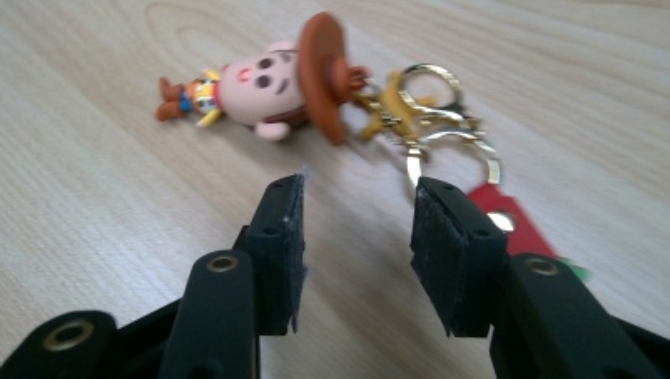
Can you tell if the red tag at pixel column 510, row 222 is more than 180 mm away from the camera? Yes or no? No
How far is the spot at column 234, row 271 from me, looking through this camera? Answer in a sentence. It's about 66 mm away.
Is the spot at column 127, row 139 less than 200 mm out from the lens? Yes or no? Yes
